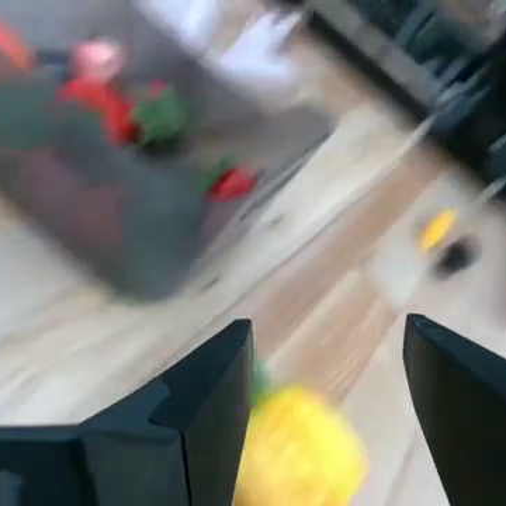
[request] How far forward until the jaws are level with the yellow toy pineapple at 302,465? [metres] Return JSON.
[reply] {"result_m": 0.034}
